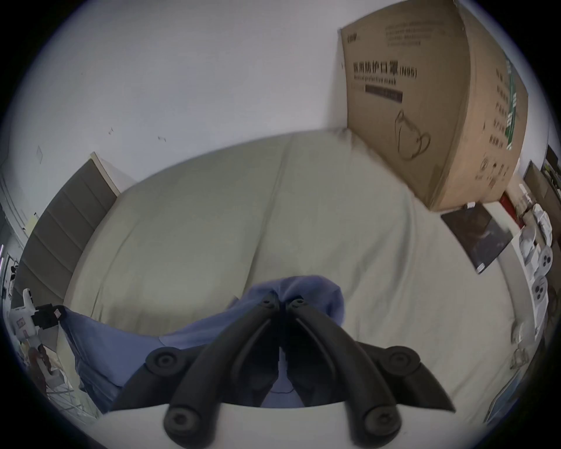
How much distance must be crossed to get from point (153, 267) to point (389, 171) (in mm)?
662

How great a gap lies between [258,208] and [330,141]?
0.422 meters

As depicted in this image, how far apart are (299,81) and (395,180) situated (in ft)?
1.879

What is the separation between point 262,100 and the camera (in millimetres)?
597

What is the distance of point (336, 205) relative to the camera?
334mm

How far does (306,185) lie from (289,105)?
49.4cm

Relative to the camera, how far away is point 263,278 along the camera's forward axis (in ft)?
0.834

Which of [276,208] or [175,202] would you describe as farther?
[175,202]

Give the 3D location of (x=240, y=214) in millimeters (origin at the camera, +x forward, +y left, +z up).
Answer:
(366, 89, 24)

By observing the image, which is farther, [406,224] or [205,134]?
[205,134]

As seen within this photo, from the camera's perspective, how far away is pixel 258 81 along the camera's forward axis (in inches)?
20.79

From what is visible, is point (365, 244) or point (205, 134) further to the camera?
point (205, 134)

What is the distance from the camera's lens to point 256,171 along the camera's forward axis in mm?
485

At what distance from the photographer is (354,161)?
44.5 centimetres

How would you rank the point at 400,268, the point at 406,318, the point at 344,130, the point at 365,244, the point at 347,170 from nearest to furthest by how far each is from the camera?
the point at 406,318 → the point at 400,268 → the point at 365,244 → the point at 347,170 → the point at 344,130

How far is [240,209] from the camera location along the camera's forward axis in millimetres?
376

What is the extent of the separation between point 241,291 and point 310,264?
0.118m

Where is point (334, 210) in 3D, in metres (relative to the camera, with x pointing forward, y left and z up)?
(0.325, -0.111, 0.029)

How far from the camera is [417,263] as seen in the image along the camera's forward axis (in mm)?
215

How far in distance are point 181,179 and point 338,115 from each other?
2.506ft

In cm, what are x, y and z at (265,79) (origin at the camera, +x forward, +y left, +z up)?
(52.4, 6.4, 61.8)

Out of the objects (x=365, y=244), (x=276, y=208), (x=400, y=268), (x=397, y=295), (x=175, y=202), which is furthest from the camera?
(x=175, y=202)

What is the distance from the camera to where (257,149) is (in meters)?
0.615
